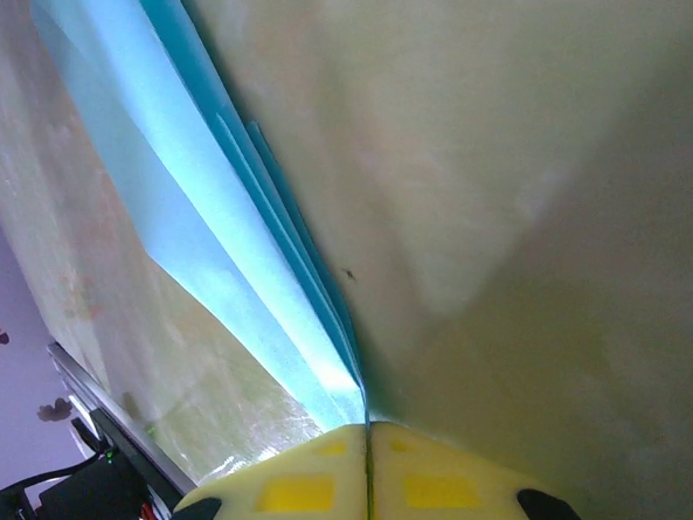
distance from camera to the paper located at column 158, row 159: 12.9cm
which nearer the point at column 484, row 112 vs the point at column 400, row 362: The point at column 484, row 112
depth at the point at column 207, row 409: 18.6cm
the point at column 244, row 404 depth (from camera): 15.3cm
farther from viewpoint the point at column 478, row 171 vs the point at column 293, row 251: The point at column 293, row 251
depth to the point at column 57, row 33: 15.5cm
